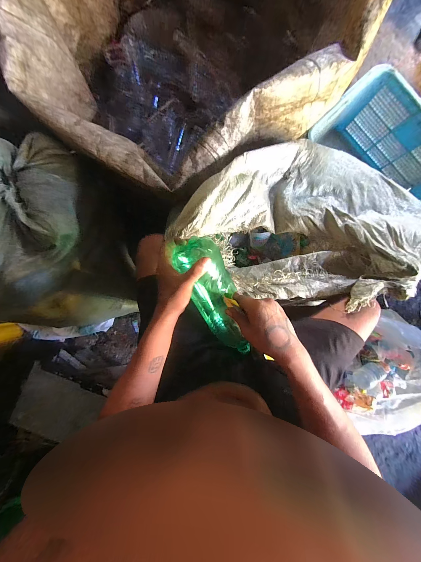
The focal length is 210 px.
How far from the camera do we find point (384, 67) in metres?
0.71

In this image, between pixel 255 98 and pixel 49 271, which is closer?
pixel 255 98

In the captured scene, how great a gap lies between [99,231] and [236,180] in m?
0.51

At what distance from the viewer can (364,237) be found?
520 mm

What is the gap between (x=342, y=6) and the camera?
0.53m

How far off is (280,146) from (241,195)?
0.20 metres

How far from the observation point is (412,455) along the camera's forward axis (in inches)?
37.82

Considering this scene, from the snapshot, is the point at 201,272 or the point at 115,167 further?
the point at 115,167

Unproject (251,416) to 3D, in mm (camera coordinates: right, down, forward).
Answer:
(75, 248, 380)

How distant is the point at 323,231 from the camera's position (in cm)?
56.7

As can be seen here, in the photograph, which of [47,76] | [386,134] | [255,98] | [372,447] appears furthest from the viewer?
[372,447]

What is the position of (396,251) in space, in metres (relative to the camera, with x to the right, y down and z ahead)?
(0.449, -0.070, 0.499)

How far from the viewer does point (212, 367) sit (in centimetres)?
50.1

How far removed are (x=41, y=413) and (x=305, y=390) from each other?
1.07 metres

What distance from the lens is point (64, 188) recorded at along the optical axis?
0.64 m

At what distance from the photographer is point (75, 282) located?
2.358 ft

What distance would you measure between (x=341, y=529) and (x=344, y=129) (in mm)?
1304

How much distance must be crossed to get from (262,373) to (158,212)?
0.89m

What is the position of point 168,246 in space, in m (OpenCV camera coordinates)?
(-0.077, -0.062, 0.377)

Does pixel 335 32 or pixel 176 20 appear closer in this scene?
pixel 335 32

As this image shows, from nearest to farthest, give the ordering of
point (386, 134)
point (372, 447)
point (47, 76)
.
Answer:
point (47, 76) < point (386, 134) < point (372, 447)

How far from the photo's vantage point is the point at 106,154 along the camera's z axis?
52.9 cm

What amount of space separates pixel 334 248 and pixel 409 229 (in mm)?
166
